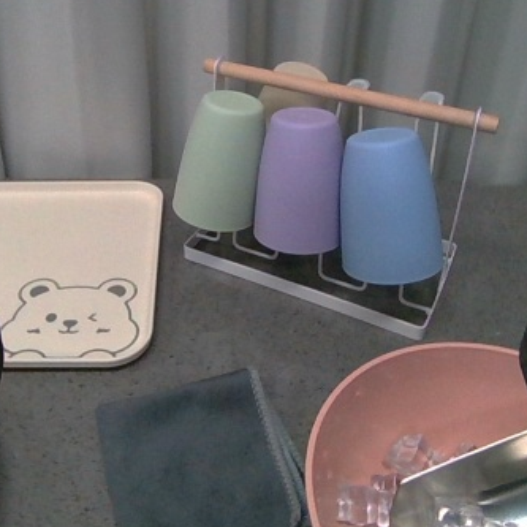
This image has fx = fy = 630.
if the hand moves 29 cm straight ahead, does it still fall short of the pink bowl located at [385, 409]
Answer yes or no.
No.
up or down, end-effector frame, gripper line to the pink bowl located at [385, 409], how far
23.6 cm down.
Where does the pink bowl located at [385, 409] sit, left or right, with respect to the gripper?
Right.
